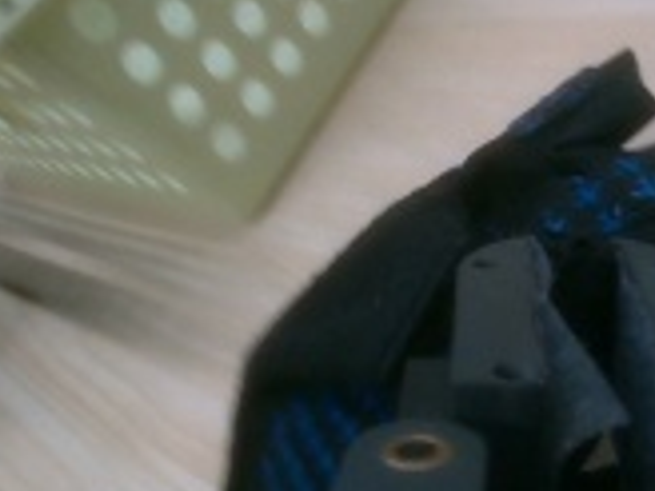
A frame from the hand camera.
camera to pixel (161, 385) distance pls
roughly 243 millimeters
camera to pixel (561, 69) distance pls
roughly 202 millimeters
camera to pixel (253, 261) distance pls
roughly 246 millimeters
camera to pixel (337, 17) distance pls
roughly 257 millimeters
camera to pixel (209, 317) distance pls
roughly 246 millimeters
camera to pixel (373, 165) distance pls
roughly 233 millimeters
